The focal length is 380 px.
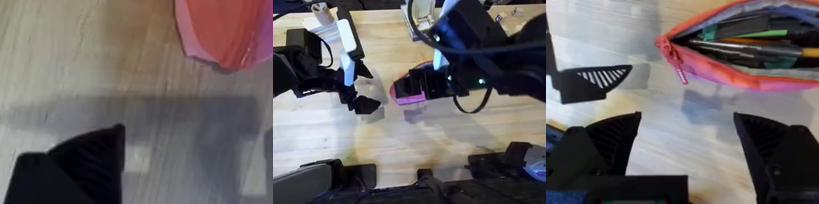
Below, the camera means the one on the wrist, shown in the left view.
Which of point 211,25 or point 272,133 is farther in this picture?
point 272,133

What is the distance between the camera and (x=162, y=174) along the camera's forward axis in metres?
0.252

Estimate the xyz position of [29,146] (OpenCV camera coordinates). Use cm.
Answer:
(-7.2, 3.0, 25.4)

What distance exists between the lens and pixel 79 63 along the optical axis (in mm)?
261

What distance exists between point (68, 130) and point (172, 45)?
0.296ft

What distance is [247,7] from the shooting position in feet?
0.622

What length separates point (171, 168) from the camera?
0.253 meters

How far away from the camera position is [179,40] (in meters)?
0.263

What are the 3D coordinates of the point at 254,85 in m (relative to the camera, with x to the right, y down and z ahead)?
(0.079, -0.011, 0.260)

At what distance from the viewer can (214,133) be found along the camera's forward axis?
0.840 feet

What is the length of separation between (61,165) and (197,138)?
0.122 metres

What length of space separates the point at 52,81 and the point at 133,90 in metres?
0.055

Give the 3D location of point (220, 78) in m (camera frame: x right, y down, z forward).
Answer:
(0.057, -0.016, 0.261)

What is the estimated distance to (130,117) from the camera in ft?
0.842

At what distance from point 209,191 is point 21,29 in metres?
0.167

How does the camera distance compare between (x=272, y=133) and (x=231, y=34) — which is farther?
(x=272, y=133)

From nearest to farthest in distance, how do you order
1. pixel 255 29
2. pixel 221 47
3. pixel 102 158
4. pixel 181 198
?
pixel 102 158 < pixel 255 29 < pixel 221 47 < pixel 181 198

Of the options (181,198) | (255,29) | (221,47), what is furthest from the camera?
(181,198)

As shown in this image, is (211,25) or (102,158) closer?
(102,158)

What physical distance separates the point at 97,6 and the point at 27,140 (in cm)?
10.3

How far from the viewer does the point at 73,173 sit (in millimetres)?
155

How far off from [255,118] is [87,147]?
134mm

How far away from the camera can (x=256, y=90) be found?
0.852 feet
